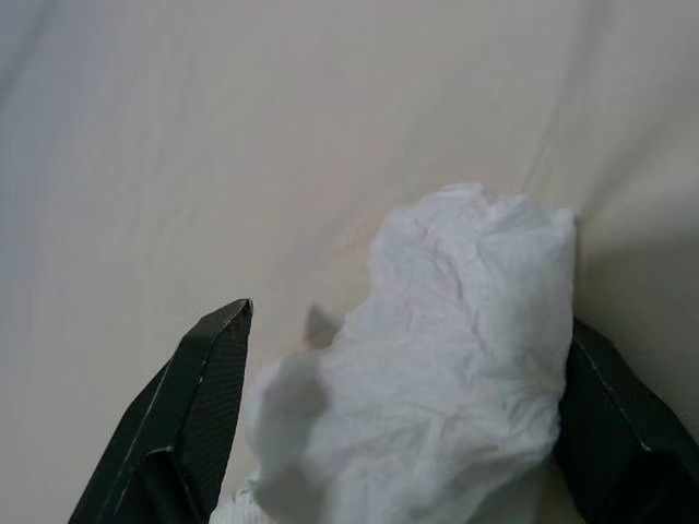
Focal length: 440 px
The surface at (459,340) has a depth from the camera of 3 in.
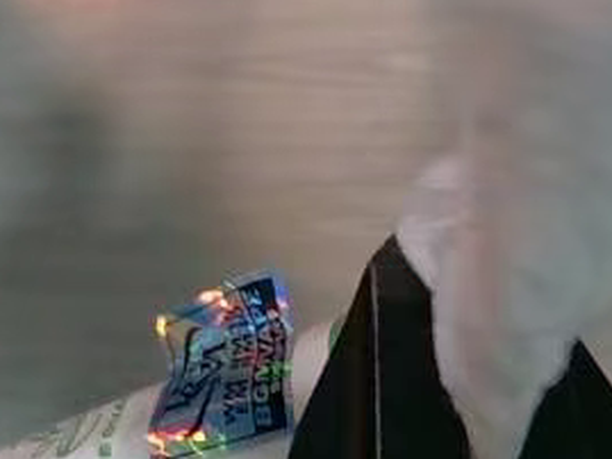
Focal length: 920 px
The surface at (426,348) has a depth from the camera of 3 in.
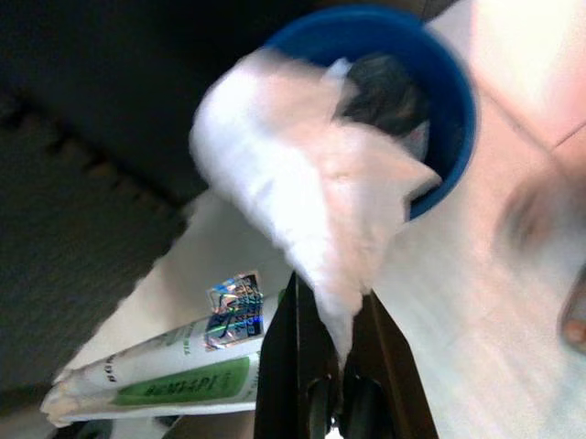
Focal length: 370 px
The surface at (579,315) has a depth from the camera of 22 in.
